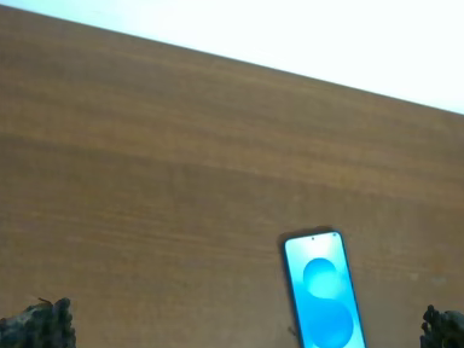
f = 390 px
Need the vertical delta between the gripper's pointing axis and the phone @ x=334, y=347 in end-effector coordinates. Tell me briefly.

A correction of 0.276 m down.

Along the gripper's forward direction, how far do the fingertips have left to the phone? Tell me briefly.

0.243 m along the approach axis.

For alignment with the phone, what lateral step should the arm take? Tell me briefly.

For the phone: 0.087 m to the right.

